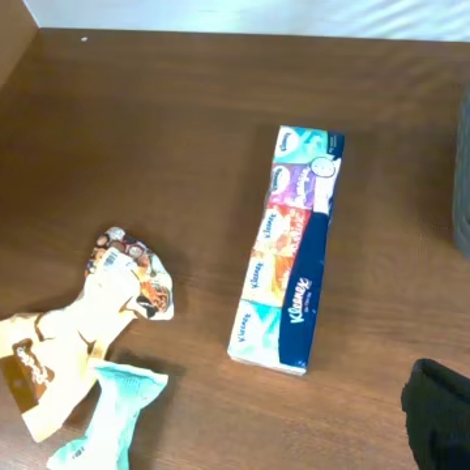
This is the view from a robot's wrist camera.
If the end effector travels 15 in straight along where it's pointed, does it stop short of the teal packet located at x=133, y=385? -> No
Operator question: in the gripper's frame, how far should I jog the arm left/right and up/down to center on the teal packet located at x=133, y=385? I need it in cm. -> You'd move 6.5 cm to the left and 24.4 cm down.
